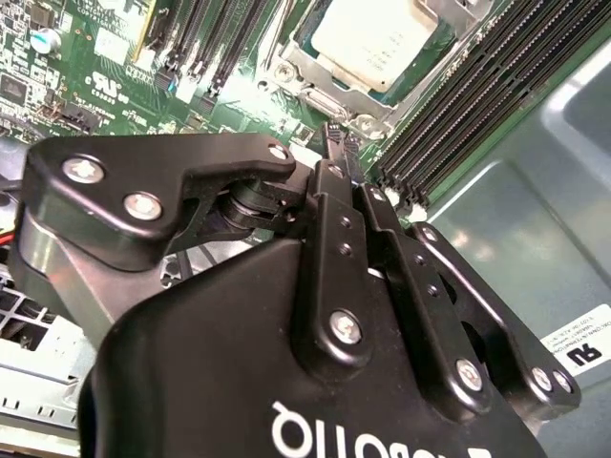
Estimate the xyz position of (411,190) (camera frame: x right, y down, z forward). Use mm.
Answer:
(59, -20, 207)

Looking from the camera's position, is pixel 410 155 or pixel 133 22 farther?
pixel 410 155

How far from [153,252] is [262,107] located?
0.127m

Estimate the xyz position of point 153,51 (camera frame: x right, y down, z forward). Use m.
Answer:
(-0.067, -0.079, 0.167)

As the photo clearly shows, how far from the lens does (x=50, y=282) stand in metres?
0.077

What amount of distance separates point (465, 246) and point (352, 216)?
4.21 inches

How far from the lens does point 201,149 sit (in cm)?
9.9

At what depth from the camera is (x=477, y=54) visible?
168 millimetres

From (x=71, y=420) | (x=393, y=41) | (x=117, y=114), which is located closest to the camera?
(x=393, y=41)

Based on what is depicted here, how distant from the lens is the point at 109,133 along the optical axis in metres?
0.193

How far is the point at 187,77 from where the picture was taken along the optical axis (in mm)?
174

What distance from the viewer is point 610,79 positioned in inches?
6.41

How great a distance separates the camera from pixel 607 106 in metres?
0.159

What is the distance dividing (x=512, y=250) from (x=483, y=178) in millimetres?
49

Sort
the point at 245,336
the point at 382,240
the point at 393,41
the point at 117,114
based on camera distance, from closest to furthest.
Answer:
the point at 245,336
the point at 382,240
the point at 393,41
the point at 117,114

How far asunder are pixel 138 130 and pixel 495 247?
18.2 cm

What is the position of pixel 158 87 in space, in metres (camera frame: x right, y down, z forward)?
(-0.068, -0.066, 0.177)

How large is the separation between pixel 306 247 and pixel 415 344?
1.28 inches

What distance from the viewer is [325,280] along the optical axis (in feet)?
0.252

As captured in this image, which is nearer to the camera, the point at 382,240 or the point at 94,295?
the point at 94,295

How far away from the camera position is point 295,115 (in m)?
0.187

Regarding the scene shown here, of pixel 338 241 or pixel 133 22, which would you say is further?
pixel 133 22
